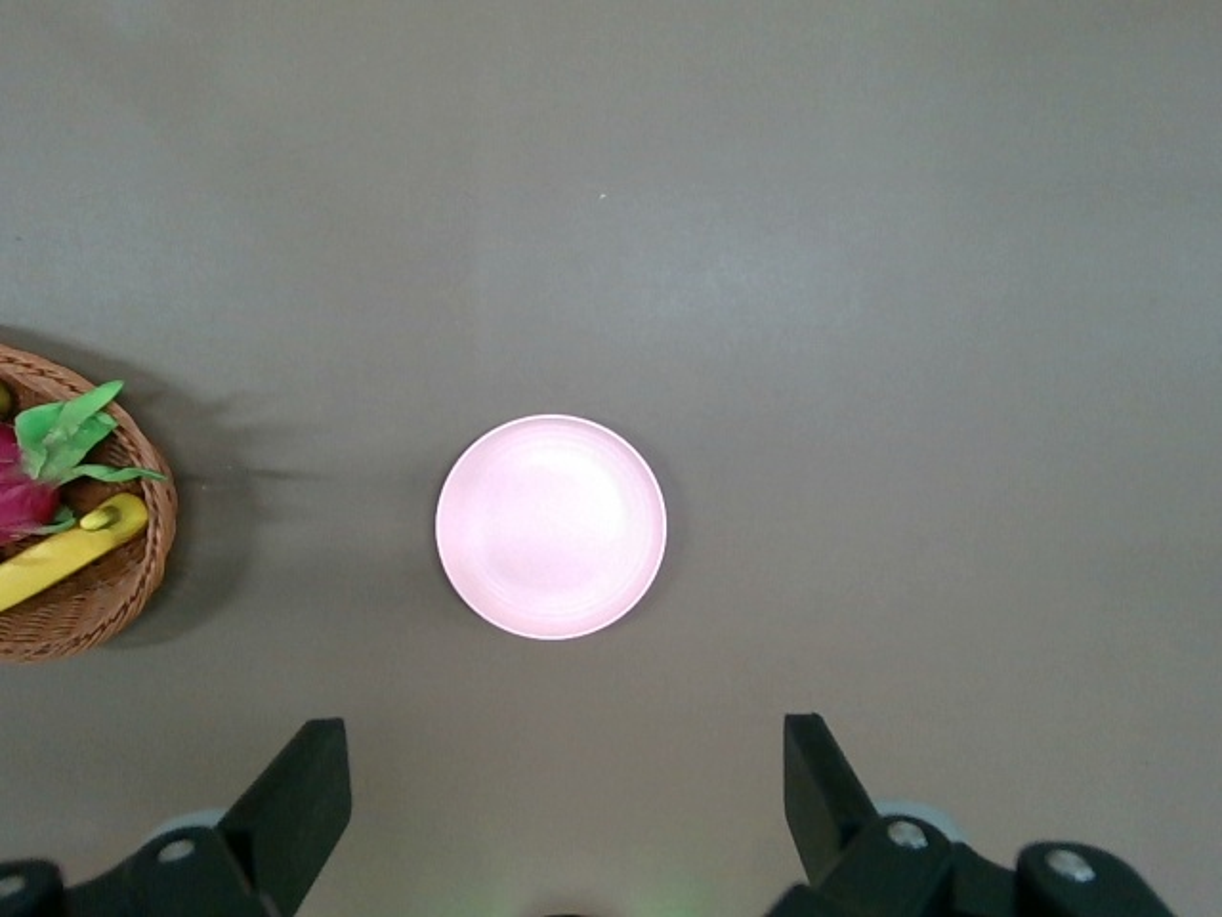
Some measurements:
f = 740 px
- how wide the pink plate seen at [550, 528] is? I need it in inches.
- About 7.9 in.
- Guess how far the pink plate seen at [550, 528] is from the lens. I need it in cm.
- About 65.2 cm.
